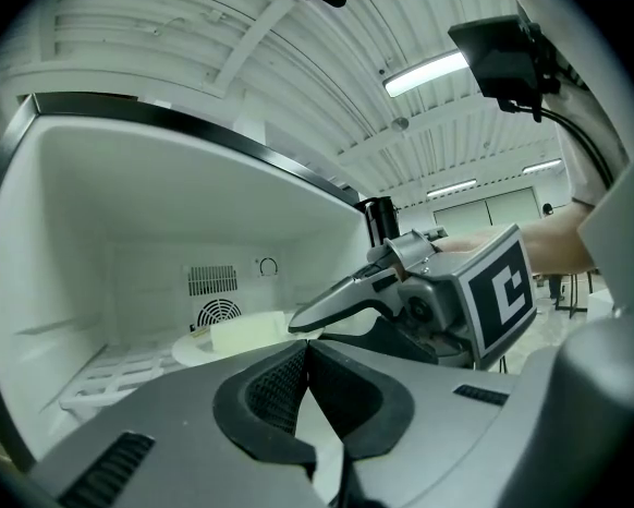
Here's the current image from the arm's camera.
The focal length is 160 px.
lens-to-spot at (302, 137) distance: 242cm
farther from camera (the spot at (353, 146) vs the spot at (311, 115)): The spot at (353, 146)
nearer to lens (the spot at (312, 128) / the spot at (429, 162)): The spot at (312, 128)
